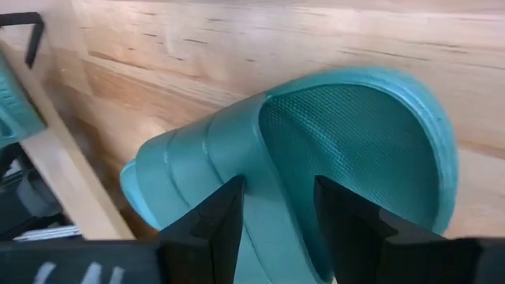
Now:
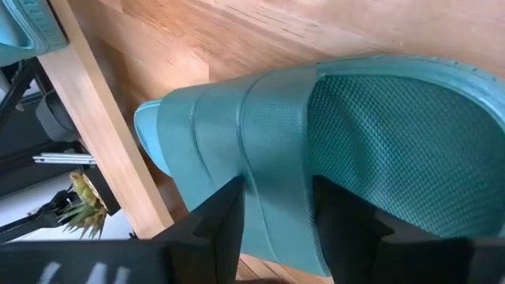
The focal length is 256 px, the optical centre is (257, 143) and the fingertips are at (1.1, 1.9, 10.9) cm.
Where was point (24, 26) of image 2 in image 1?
[6, 119]
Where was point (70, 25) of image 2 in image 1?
[48, 112]
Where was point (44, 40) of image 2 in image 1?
[25, 128]
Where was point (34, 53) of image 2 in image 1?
[15, 139]
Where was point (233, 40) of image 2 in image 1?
[179, 109]
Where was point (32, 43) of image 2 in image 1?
[14, 132]
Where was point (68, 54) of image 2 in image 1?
[47, 135]
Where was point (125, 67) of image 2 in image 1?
[99, 139]
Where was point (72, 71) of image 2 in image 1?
[52, 149]
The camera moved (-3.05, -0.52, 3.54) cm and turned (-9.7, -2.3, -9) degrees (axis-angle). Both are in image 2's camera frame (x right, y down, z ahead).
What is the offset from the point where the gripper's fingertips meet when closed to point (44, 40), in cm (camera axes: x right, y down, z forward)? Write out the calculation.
Match in image 1: (25, 128)
Lens distortion: small
Corrected for the turn = (25, 128) rotated by (9.7, 2.3, 9) degrees = (44, 49)
Shift in y = 49 - 40 = 9 px, too small to triangulate
Depth: about 19.0 cm
Right of the camera: about -16.0 cm
Down from the camera: about -7.7 cm
Offset = (right, down, depth) - fingertips = (-16.0, -7.7, 19.0) - (1.1, 1.9, 10.9) = (-17.1, -9.6, 8.1) cm
Would closing now pinch that exact spot? no
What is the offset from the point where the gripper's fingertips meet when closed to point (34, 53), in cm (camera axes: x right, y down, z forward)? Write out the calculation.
Match in image 1: (15, 139)
Lens distortion: small
Corrected for the turn = (15, 139) rotated by (9.7, 2.3, 9) degrees = (34, 59)
Shift in y = 59 - 53 = 6 px, too small to triangulate
Depth: about 21.3 cm
Right of the camera: about -18.9 cm
Down from the camera: about -7.6 cm
Offset = (right, down, depth) - fingertips = (-18.9, -7.6, 21.3) - (1.1, 1.9, 10.9) = (-20.0, -9.5, 10.4) cm
Would closing now pinch that exact spot? no
